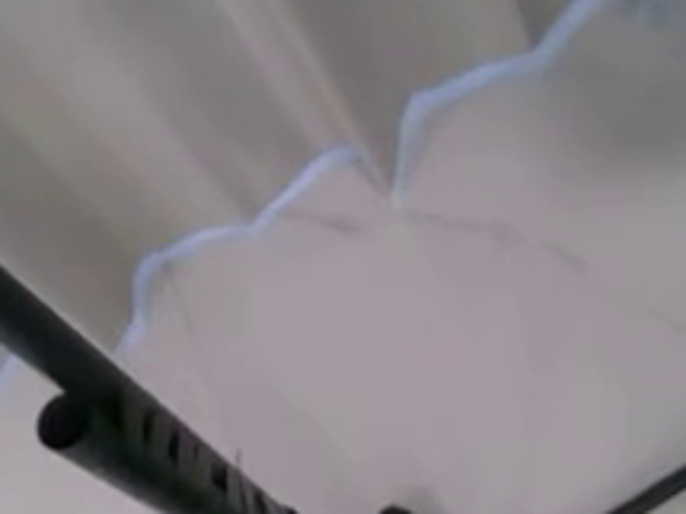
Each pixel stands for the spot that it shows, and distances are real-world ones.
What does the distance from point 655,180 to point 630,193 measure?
0.03 metres

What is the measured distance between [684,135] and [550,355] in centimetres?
30.9

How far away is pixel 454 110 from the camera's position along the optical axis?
4.506 feet

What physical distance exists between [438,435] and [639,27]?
578 mm

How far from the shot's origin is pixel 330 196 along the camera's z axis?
1.37 metres

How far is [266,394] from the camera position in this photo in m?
1.25

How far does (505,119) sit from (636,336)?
0.34 metres

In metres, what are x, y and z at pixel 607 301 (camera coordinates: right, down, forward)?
(0.286, 0.050, 1.165)

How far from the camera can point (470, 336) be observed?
1199 mm

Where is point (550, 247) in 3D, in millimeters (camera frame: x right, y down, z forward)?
(235, -10, 1222)

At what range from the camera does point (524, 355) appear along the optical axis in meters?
1.16

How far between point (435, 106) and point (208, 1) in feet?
1.22

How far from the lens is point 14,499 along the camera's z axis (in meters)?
1.28

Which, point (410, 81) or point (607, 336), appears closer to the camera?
point (607, 336)

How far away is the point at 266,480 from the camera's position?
1187mm

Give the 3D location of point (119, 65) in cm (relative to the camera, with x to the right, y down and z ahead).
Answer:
(-24.6, -20.9, 113.6)

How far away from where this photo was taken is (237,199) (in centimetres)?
136.3

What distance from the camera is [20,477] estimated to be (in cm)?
129.6

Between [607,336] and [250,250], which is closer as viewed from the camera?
[607,336]

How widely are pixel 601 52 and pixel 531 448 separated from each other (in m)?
0.52
